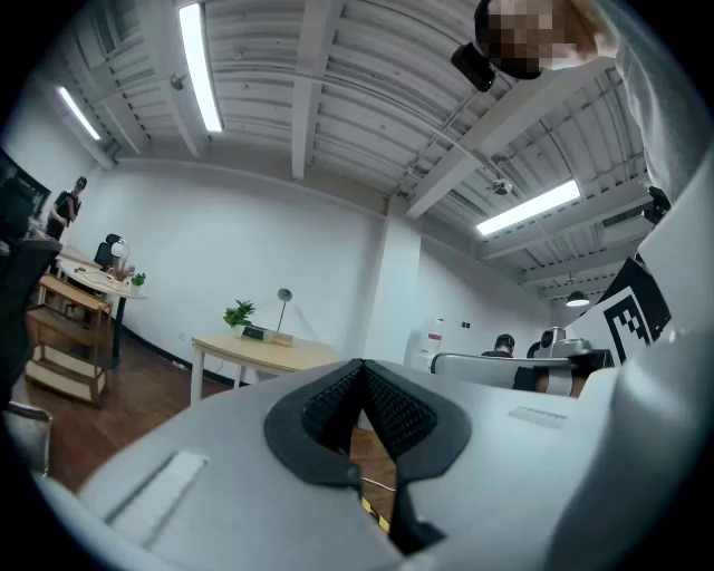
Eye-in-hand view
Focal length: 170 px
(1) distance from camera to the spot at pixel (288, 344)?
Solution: 131 cm.
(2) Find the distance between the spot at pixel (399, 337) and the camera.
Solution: 190 cm.
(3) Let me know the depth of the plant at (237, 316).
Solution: 112 cm.
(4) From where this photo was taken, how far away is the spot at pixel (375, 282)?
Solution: 198 cm.
